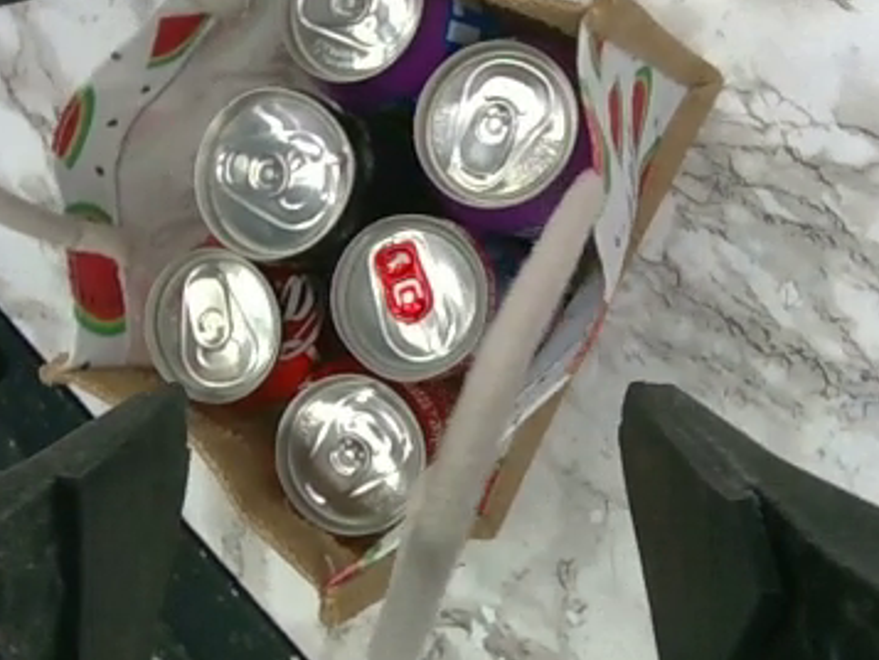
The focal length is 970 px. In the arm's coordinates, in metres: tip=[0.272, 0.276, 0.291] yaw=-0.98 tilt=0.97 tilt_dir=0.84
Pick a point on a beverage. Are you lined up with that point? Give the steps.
Beverage: pixel (365, 25)
Going straight down, the gripper lands at: (473, 383)
Gap right in the picture ≈ -0.073 m
Gap up in the picture ≈ 0.110 m
Picture right, in the arm's axes = (cos(yaw), sin(yaw)) = (cos(-0.98), sin(-0.98)) = (0.557, -0.830)
Picture up, in the arm's axes = (-sin(yaw), cos(yaw)) = (0.830, 0.557)
Move = gap right × picture right + gap up × picture up = -0.073 × (0.557, -0.830) + 0.110 × (0.830, 0.557) = (0.051, 0.122) m
Goal = tip + move = (0.272, 0.276) + (0.051, 0.122) = (0.323, 0.398) m
Length of the move = √(0.051² + 0.122²) = 0.132 m
Lined up (within 0.02 m)? 0.132 ≥ 0.02, so no
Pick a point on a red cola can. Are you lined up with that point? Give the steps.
Red cola can: pixel (230, 323)
Going straight down, the gripper lands at: (473, 383)
Gap right in the picture ≈ -0.123 m
Gap up in the picture ≈ 0.012 m
Picture right, in the arm's axes = (cos(yaw), sin(yaw)) = (cos(-0.98), sin(-0.98)) = (0.557, -0.830)
Picture up, in the arm's axes = (-sin(yaw), cos(yaw)) = (0.830, 0.557)
Move = gap right × picture right + gap up × picture up = -0.123 × (0.557, -0.830) + 0.012 × (0.830, 0.557) = (-0.059, 0.109) m
Goal = tip + move = (0.272, 0.276) + (-0.059, 0.109) = (0.213, 0.385) m
Length of the move = √((-0.059)² + 0.109²) = 0.124 m
Lined up (within 0.02 m)? 0.124 ≥ 0.02, so no
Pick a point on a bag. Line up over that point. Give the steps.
Bag: pixel (126, 139)
Going straight down, the gripper lands at: (473, 383)
Gap right in the picture ≈ -0.170 m
Gap up in the picture ≈ 0.079 m
Picture right, in the arm's axes = (cos(yaw), sin(yaw)) = (cos(-0.98), sin(-0.98)) = (0.557, -0.830)
Picture up, in the arm's axes = (-sin(yaw), cos(yaw)) = (0.830, 0.557)
Move = gap right × picture right + gap up × picture up = -0.170 × (0.557, -0.830) + 0.079 × (0.830, 0.557) = (-0.029, 0.185) m
Goal = tip + move = (0.272, 0.276) + (-0.029, 0.185) = (0.243, 0.461) m
Length of the move = √((-0.029)² + 0.185²) = 0.187 m
Lined up before the move (within 0.02 m)? 0.187 ≥ 0.02, so no
